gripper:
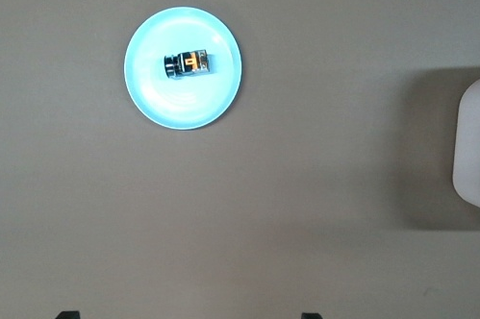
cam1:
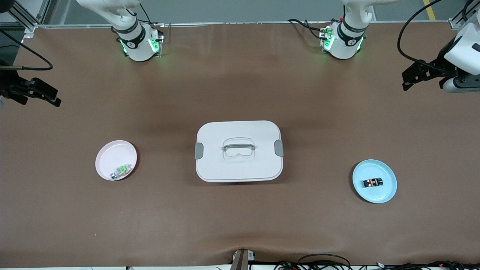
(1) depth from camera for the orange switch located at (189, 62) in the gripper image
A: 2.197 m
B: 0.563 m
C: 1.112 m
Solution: B
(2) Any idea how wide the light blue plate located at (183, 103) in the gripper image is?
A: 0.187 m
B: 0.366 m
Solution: A
